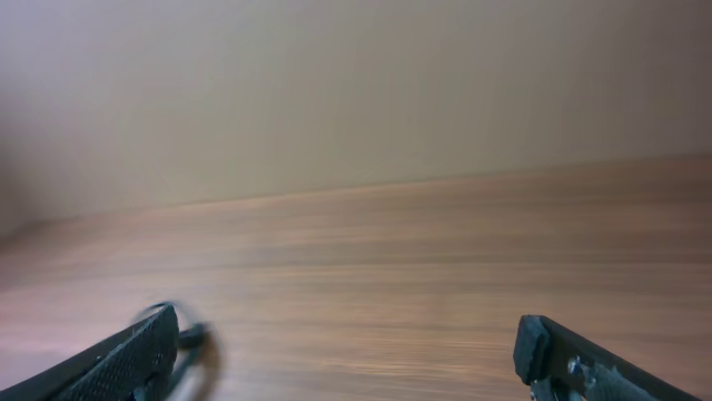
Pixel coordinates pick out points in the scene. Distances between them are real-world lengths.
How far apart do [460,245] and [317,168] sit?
1.044 feet

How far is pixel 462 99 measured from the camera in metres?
0.548

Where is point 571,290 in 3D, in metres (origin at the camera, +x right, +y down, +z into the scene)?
(0.206, 0.085, 0.336)

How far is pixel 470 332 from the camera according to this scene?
317 mm

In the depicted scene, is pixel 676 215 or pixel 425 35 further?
pixel 425 35

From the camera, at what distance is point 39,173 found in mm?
831

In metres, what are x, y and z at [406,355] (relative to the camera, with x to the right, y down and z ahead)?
(0.047, 0.134, 0.309)

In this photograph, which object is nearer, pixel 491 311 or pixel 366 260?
pixel 491 311

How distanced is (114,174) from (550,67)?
0.855 m

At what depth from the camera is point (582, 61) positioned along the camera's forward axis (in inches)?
19.26

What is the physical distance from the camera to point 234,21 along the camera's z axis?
0.565 meters

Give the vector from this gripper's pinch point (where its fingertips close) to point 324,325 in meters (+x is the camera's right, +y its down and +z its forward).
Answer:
(-0.028, 0.092, 0.268)

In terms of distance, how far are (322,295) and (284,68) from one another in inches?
14.79

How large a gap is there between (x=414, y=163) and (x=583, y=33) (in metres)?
0.292

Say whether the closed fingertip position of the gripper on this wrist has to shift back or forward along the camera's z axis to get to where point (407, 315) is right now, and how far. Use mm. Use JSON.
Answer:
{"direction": "forward", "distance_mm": 255}

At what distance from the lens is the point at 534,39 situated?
488mm

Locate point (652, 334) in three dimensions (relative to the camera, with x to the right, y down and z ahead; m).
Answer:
(0.235, 0.105, 0.279)

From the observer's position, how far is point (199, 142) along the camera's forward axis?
691 millimetres

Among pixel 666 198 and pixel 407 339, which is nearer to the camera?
pixel 407 339

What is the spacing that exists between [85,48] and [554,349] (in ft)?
2.742

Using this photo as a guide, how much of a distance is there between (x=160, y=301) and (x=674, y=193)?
659 millimetres

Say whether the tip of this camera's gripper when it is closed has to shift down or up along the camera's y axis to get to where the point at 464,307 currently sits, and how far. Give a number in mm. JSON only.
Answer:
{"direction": "down", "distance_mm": 69}

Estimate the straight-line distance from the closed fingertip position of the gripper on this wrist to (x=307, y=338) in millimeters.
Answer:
279

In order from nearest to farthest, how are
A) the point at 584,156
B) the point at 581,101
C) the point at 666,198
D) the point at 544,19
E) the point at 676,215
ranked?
the point at 676,215 → the point at 666,198 → the point at 544,19 → the point at 581,101 → the point at 584,156

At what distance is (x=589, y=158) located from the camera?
1.801 feet

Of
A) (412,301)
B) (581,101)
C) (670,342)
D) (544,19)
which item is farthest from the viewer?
(581,101)

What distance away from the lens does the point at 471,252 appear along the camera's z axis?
0.420 meters
